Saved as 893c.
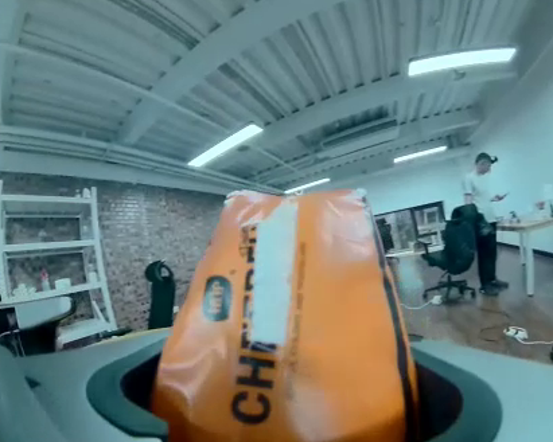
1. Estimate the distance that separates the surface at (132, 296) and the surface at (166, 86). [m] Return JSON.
{"result_m": 2.50}
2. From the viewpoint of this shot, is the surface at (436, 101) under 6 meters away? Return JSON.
{"result": true}
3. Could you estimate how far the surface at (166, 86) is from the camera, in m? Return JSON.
{"result_m": 1.71}
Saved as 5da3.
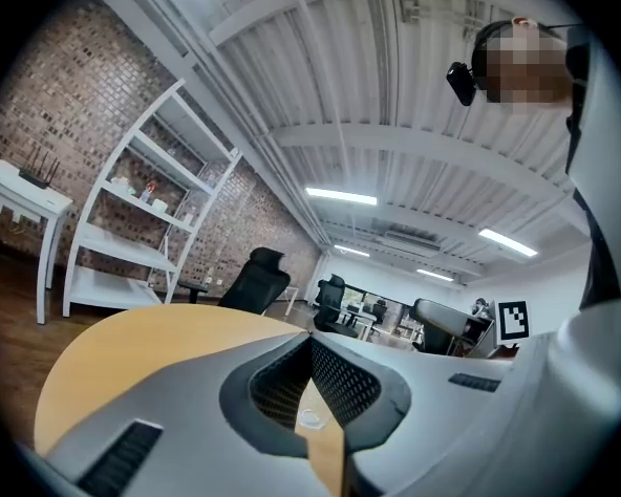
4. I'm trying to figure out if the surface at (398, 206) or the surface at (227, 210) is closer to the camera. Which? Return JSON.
{"result": "surface at (227, 210)"}
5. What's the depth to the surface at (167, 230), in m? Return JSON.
{"result_m": 1.49}
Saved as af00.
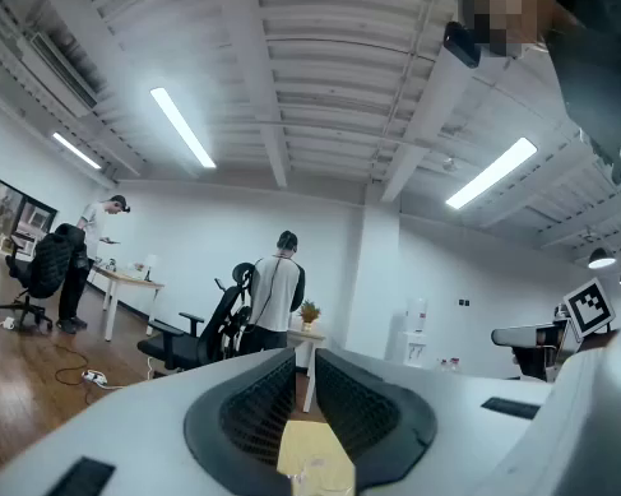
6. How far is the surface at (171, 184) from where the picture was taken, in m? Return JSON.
{"result_m": 3.15}
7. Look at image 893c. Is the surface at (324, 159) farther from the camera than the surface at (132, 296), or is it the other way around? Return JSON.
{"result": "surface at (324, 159)"}
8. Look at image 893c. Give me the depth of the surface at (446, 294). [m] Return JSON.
{"result_m": 1.93}
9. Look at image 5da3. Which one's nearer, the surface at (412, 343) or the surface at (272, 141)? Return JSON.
{"result": "surface at (272, 141)"}
